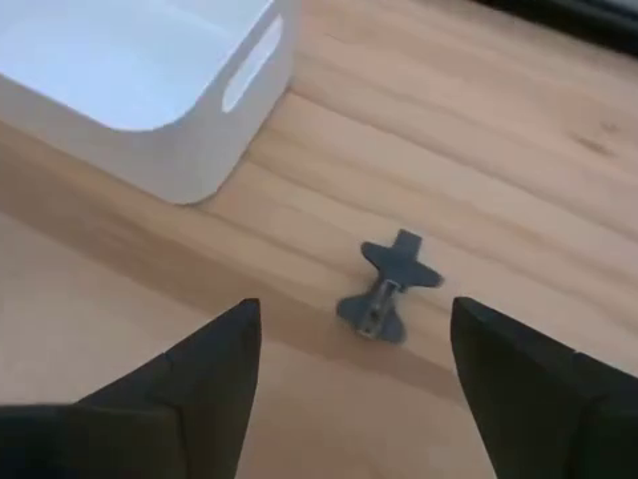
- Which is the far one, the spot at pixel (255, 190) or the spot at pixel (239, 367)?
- The spot at pixel (255, 190).
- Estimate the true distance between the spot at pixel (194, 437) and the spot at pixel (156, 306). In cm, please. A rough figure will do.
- 17 cm.
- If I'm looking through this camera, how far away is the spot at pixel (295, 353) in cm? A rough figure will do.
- 21 cm.
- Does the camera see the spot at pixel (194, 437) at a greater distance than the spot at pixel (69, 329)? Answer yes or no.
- No.
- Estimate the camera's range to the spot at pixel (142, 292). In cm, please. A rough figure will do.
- 22 cm.
